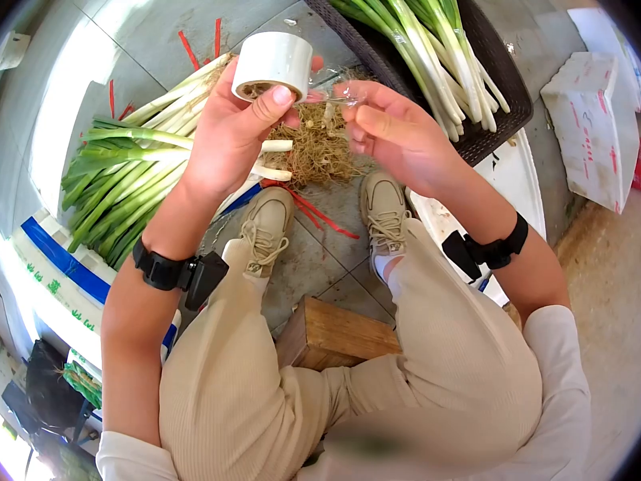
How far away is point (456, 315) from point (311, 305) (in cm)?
41.4

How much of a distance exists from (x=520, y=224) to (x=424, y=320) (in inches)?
6.96

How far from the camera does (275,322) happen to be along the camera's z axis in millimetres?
692

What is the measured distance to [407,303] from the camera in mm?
354

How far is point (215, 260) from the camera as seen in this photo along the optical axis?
248 millimetres

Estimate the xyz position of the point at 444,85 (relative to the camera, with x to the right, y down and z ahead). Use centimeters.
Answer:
(27.2, -33.8, 40.9)

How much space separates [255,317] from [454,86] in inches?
25.76

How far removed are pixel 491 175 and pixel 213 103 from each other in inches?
27.26

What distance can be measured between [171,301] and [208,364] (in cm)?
8.6

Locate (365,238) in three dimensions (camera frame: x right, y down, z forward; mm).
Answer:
(113, -6, 611)

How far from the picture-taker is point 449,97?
42.2cm

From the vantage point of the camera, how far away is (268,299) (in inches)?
26.42

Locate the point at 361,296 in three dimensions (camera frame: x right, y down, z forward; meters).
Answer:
(0.116, 0.155, 0.673)

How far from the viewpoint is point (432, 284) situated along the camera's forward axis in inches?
12.50

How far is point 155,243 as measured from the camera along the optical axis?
0.666 ft

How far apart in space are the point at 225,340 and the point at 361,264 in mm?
449

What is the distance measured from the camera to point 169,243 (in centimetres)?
20.7

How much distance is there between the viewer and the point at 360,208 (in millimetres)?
566
